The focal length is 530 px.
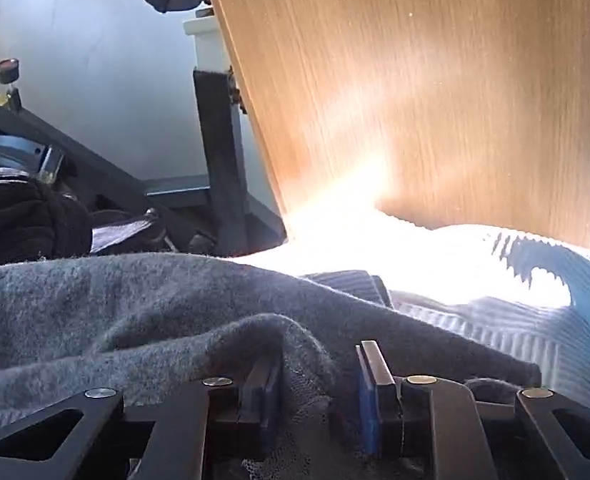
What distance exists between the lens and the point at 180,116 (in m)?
1.28

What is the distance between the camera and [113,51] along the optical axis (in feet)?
4.00

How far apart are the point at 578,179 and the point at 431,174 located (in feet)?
0.42

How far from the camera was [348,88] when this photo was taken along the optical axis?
421 millimetres

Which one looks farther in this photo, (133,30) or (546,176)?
(133,30)

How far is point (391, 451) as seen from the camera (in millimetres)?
91

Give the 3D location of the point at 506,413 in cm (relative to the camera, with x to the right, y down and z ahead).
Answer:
(3.6, 3.0, 8.4)

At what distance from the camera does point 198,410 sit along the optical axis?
8.5cm

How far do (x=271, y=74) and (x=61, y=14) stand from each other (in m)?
1.03

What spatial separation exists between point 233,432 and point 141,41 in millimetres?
1259

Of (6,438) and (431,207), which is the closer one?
(6,438)

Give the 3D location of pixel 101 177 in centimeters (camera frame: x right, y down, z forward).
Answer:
(-37.1, -11.9, 97.1)

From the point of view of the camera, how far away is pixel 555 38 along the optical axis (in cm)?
32.7

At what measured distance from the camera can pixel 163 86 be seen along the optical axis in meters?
1.24

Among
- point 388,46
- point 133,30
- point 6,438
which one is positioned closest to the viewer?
point 6,438

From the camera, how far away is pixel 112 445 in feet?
0.25

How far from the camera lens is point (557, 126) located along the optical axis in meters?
0.37

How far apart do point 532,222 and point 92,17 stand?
1.15m

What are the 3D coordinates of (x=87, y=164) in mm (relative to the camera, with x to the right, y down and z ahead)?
(-398, -142, 965)

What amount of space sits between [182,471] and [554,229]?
0.45m

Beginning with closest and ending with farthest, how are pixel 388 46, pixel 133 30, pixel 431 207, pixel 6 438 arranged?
pixel 6 438 → pixel 388 46 → pixel 431 207 → pixel 133 30

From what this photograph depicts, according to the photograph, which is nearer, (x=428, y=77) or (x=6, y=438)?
(x=6, y=438)

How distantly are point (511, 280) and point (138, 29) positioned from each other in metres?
1.12
